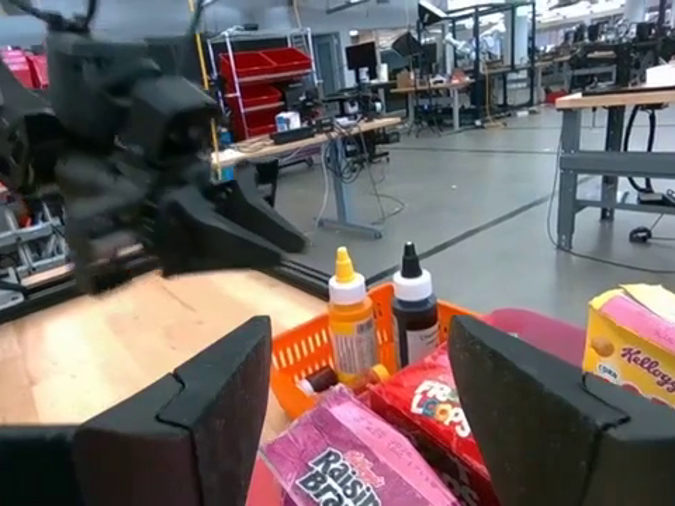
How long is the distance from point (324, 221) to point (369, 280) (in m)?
1.084

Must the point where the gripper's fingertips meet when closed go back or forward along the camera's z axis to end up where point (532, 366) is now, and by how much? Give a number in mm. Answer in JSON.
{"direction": "back", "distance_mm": 32}

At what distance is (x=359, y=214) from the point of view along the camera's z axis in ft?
12.256

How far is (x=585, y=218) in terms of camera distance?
3.025m

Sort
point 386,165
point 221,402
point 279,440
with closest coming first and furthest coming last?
point 221,402, point 279,440, point 386,165

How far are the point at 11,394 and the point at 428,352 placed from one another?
40.0 centimetres

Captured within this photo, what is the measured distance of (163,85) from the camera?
308 millimetres

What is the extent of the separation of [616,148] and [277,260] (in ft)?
10.055

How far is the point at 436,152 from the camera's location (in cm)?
554.3

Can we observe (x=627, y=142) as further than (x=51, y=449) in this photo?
Yes

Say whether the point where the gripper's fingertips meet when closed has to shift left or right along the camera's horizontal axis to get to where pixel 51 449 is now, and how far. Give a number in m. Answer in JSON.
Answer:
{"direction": "left", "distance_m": 0.027}

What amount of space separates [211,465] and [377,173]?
499.8 centimetres

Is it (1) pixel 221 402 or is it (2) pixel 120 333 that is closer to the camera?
(1) pixel 221 402

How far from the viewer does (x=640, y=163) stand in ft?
7.397

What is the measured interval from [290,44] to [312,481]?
18.953ft

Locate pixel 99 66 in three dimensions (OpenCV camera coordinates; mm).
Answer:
(-164, -128, 304)

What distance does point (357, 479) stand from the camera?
5.81 inches

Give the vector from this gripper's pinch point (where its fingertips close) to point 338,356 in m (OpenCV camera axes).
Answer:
(-0.005, 0.061, 0.245)

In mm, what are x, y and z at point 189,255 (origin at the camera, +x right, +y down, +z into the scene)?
(-96, 1, 290)

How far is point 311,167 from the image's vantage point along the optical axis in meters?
5.597

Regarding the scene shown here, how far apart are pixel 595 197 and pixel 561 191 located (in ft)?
1.046

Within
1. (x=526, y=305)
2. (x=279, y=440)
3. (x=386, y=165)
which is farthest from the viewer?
(x=386, y=165)

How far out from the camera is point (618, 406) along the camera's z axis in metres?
0.064

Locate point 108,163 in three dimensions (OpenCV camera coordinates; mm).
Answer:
(-167, -65, 322)

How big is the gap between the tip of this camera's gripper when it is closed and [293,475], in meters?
0.073

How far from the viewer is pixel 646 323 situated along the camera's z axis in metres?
0.198
